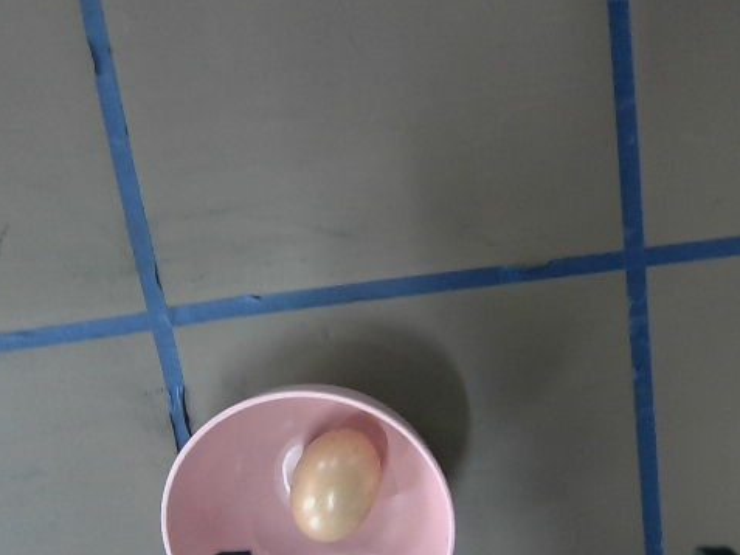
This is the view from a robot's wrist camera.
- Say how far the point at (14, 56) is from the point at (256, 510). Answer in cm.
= 24.6
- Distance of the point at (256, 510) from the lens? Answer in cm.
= 35.7
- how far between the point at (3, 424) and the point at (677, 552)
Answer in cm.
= 36.6
